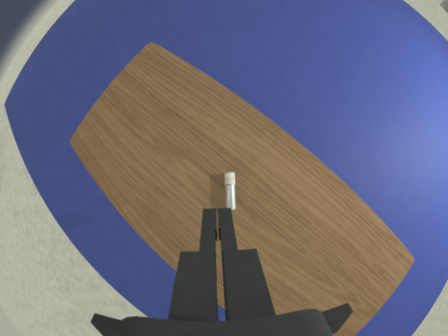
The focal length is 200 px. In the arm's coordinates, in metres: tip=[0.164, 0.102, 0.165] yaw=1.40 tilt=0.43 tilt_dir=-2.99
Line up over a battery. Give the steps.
Battery: pixel (230, 190)
Spot straight below the gripper: (226, 204)
Offset right in the picture ≈ 0.005 m
Offset up in the picture ≈ 0.018 m
Picture right, in the arm's axes = (cos(yaw), sin(yaw)) = (cos(1.40), sin(1.40)) = (0.170, 0.985)
Picture up, in the arm's axes = (-sin(yaw), cos(yaw)) = (-0.985, 0.170)
Move = offset right × picture right + offset up × picture up = 0.005 × (0.170, 0.985) + 0.018 × (-0.985, 0.170) = (-0.017, 0.008) m
Goal = tip + move = (0.164, 0.102) + (-0.017, 0.008) = (0.147, 0.110) m
Distance to move = √((-0.017)² + 0.008²) = 0.019 m
Lined up to begin with (within 0.02 m)? 0.019 < 0.02, so yes
